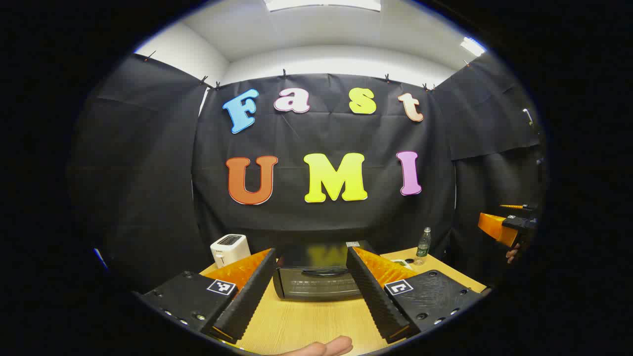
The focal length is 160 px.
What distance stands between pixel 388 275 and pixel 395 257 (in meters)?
0.711

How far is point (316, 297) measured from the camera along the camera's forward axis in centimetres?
34.5

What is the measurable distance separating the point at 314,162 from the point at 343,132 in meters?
0.256

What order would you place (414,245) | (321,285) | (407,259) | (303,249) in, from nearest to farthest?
(321,285)
(303,249)
(407,259)
(414,245)

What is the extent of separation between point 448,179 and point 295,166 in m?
0.933

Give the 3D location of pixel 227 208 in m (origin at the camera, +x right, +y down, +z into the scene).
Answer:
(-0.457, 0.162, 0.736)

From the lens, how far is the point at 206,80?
2.380 feet

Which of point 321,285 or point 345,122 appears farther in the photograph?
point 345,122

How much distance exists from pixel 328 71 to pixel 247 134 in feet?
2.540

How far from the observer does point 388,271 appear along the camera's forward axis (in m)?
0.083

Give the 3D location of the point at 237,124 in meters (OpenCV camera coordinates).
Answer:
(-0.451, -0.378, 0.800)

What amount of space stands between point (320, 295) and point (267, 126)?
35.41 inches

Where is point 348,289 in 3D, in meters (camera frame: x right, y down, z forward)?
(0.098, 0.350, 0.346)

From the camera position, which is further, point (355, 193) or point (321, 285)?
point (355, 193)

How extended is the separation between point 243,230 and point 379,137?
93.1cm

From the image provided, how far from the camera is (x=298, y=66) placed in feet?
2.911

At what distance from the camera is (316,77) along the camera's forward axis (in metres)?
0.840

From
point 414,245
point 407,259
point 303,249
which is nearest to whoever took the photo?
point 303,249

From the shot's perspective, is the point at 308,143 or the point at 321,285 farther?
the point at 308,143

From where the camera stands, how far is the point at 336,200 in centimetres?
75.6

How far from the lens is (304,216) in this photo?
74.4cm

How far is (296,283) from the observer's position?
0.341m

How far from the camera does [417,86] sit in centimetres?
83.0
